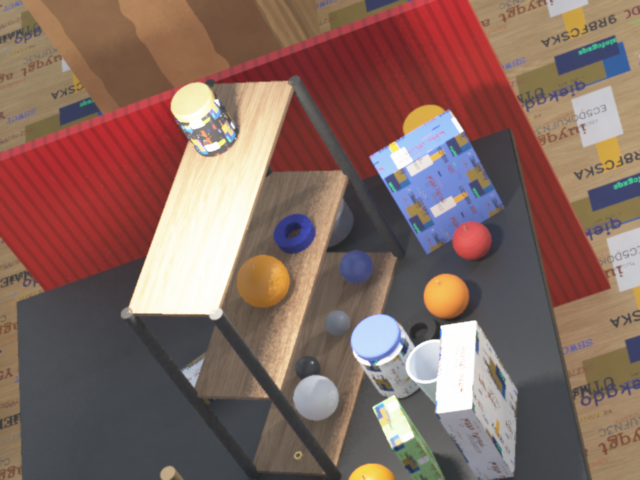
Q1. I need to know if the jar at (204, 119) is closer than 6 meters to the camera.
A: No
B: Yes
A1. B: Yes

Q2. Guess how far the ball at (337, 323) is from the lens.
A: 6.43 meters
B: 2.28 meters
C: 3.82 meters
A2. C: 3.82 meters

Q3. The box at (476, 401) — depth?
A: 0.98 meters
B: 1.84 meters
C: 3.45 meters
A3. C: 3.45 meters

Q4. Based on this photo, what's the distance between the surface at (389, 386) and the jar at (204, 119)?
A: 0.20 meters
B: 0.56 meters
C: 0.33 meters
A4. B: 0.56 meters

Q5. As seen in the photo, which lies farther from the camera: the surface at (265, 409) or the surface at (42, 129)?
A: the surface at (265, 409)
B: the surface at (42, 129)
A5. B: the surface at (42, 129)

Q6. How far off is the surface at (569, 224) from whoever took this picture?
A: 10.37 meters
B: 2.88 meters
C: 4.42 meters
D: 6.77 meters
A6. C: 4.42 meters

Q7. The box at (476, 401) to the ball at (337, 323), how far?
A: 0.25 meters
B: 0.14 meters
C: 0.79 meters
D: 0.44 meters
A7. D: 0.44 meters

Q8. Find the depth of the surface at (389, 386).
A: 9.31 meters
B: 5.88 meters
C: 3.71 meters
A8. C: 3.71 meters

